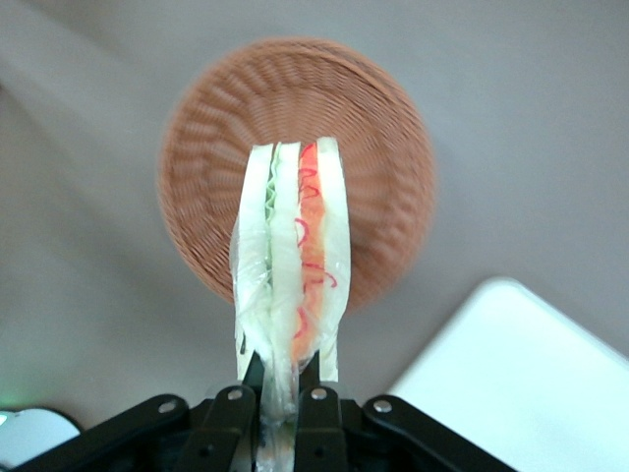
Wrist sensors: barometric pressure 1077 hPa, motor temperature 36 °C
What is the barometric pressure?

1077 hPa

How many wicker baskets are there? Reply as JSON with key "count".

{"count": 1}

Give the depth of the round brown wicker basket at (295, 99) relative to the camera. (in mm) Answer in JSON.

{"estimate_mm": 417}

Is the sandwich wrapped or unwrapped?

The sandwich is wrapped in clear plastic.

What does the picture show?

A black gripper holds a plastic-wrapped sandwich above a round brown wicker basket on a grey surface, with a white rounded-corner object at the lower right.

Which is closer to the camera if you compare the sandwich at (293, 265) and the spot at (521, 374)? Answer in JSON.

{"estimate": "sandwich"}

